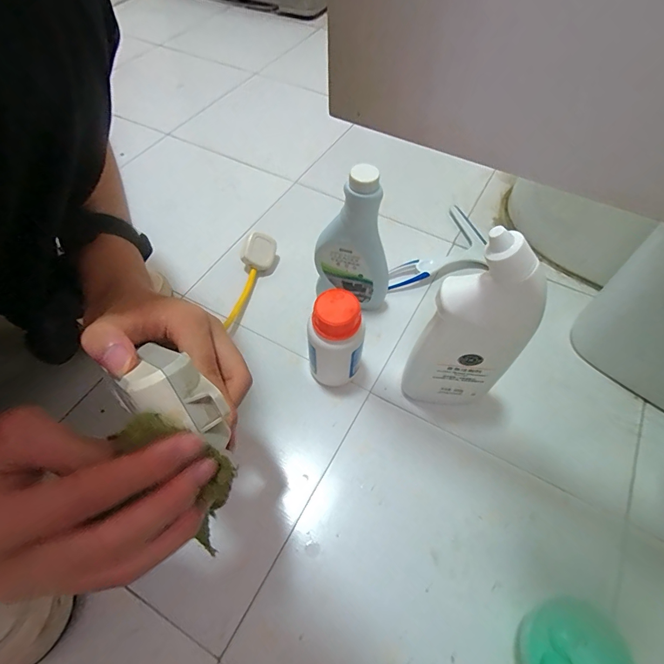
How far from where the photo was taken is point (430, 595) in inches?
13.89

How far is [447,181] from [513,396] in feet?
1.442

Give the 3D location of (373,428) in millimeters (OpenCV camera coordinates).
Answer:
(50, 115, 446)

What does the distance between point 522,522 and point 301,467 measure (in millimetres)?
243

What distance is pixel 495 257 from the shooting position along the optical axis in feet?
0.919

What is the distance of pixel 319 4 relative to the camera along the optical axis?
1122 mm

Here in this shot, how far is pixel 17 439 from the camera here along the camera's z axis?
16.8cm

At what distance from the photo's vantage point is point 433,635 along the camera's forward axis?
0.336 metres

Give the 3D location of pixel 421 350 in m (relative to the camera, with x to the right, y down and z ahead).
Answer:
(0.088, 0.019, 0.375)

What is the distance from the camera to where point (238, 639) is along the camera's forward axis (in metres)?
0.332

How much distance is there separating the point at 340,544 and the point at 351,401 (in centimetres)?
15.8

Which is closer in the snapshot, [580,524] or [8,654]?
[8,654]

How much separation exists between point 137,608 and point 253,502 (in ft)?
0.446

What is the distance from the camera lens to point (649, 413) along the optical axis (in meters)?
0.472

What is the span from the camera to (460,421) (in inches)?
17.77

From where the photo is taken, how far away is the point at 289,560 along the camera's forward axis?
365 mm

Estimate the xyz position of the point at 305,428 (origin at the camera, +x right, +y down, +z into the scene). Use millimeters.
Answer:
(-31, 113, 439)

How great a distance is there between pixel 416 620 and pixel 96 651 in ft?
0.950

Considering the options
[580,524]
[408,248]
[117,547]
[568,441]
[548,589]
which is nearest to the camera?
[117,547]

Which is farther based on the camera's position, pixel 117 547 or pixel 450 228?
pixel 450 228

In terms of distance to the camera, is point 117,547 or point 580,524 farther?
point 580,524

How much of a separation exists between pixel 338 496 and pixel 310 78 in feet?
4.184

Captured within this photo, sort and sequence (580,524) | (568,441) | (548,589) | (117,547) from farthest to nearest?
1. (568,441)
2. (580,524)
3. (548,589)
4. (117,547)
